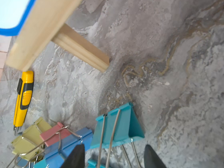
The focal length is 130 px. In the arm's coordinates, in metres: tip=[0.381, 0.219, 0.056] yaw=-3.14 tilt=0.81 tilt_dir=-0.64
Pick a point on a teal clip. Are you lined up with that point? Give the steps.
Teal clip: pixel (119, 125)
Where the gripper would land if lowered straight down: (139, 133)
Gap right in the picture ≈ -0.020 m
Gap up in the picture ≈ 0.005 m
Picture right, in the arm's axes = (cos(yaw), sin(yaw)) = (cos(-3.14), sin(-3.14)) = (-1.000, -0.002)
Picture up, in the arm's axes = (-sin(yaw), cos(yaw)) = (0.002, -1.000)
Move = gap right × picture right + gap up × picture up = -0.020 × (-1.000, -0.002) + 0.005 × (0.002, -1.000) = (0.020, -0.005) m
Goal = tip + move = (0.381, 0.219) + (0.020, -0.005) = (0.401, 0.214) m
Distance to move = √(0.020² + (-0.005)²) = 0.021 m
Lined up (within 0.02 m)? 0.021 ≥ 0.02, so no
